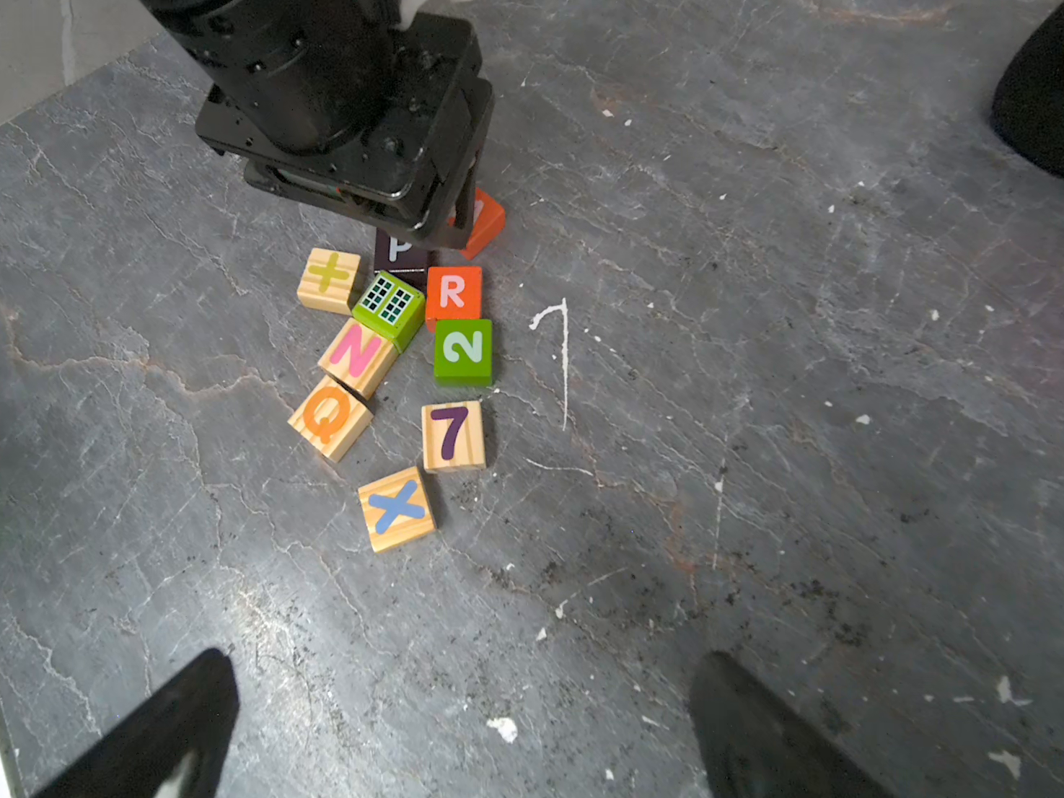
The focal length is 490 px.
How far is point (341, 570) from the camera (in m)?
0.233
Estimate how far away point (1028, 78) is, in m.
0.244
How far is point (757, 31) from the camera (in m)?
0.314
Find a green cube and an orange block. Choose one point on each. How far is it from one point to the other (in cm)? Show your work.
Green cube: at (464, 345), depth ~ 24.6 cm
Orange block: at (455, 281), depth ~ 25.8 cm
Difference in the image plane ~ 3.3 cm
Depth difference = 25.8 - 24.6 = 1.2 cm
Distance = sqrt(difference in the image plane**2 + depth difference**2) = sqrt(3.3**2 + 1.2**2) = 3.5 cm
